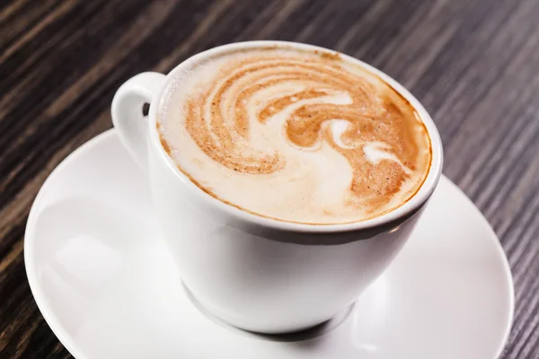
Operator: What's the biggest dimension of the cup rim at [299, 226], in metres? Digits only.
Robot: 0.088
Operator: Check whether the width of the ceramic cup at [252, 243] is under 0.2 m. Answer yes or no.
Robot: yes
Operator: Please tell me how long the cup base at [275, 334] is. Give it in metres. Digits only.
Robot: 0.048
